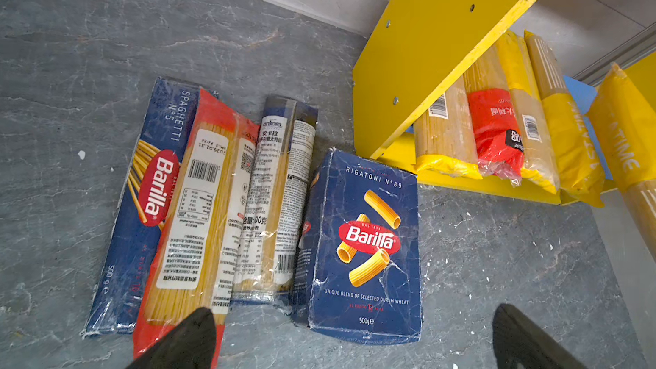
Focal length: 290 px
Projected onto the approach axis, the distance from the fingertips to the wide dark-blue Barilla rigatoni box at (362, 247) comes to 18.9 cm.
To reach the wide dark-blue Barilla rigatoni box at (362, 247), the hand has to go right.
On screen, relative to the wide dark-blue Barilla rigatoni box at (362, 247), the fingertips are lower.
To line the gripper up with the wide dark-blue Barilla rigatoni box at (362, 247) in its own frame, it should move 1.1 cm to the right and 13.8 cm down.
